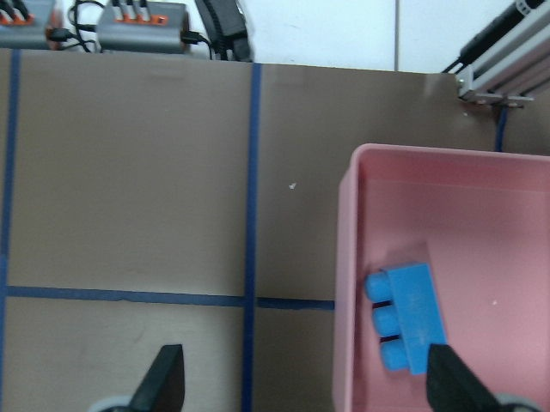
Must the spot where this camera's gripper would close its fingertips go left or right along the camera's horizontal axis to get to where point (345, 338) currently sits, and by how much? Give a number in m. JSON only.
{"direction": "right", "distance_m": 0.041}

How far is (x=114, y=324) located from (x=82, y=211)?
0.11 meters

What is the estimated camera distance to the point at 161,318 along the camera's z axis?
1.268 feet

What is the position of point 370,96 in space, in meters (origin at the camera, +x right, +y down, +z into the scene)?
(0.095, -0.113, 0.405)

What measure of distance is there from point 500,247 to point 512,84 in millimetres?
156

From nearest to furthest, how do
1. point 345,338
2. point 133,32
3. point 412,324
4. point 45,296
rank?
1. point 345,338
2. point 412,324
3. point 45,296
4. point 133,32

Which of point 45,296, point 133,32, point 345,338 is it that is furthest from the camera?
point 133,32

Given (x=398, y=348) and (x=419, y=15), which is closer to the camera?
(x=398, y=348)

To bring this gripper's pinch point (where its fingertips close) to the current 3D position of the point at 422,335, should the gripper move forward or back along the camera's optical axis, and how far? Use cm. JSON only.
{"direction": "forward", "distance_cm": 19.5}

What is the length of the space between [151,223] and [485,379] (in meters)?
0.36

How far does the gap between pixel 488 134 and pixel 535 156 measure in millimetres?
115

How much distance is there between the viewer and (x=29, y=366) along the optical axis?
14.99 inches

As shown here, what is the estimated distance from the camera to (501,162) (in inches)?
12.25

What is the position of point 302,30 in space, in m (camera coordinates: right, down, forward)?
(0.030, -0.216, 0.486)

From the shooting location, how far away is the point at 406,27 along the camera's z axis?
0.49 meters

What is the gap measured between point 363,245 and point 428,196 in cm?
8.2

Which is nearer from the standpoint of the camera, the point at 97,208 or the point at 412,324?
the point at 412,324

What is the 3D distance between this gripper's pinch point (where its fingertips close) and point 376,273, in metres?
0.22

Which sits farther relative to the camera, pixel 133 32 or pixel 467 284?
pixel 133 32

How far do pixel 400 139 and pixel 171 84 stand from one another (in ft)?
0.78

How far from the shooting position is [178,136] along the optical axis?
1.309ft

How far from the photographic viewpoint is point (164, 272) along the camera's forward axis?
1.278ft

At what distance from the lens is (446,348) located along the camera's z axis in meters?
0.14

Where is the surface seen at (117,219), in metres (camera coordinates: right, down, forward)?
(-0.157, 0.011, 0.392)

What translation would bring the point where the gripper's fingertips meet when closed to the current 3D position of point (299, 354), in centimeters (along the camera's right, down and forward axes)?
(0.9, 8.5, 22.7)

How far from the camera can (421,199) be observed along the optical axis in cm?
39.7

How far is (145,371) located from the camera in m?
0.38
